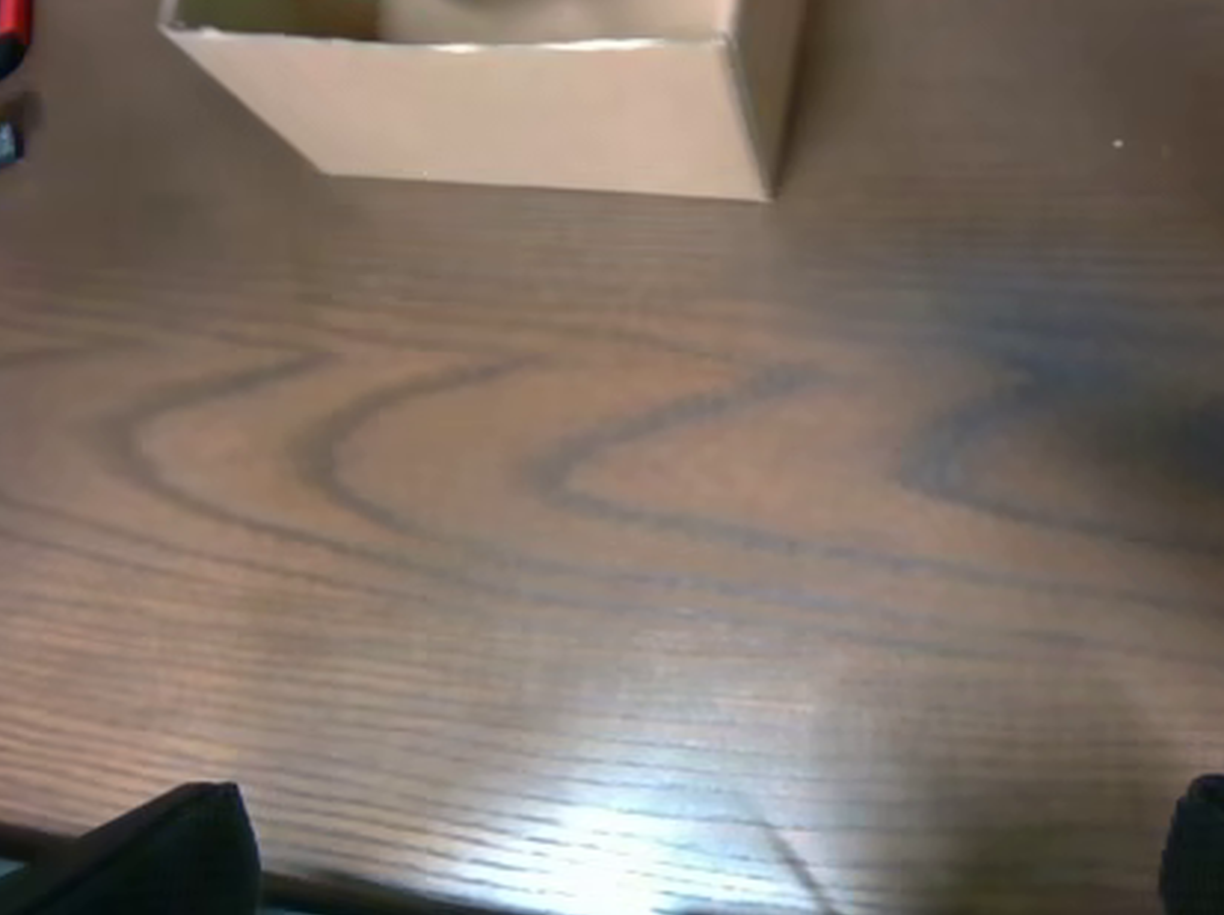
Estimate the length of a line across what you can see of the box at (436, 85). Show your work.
Real size ~ 19.6 cm
Edges: (229, 85), (789, 85)
Apparent size = 789 - 229 = 560 px
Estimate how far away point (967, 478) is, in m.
0.33
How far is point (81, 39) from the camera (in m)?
0.45
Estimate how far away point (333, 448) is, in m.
0.38
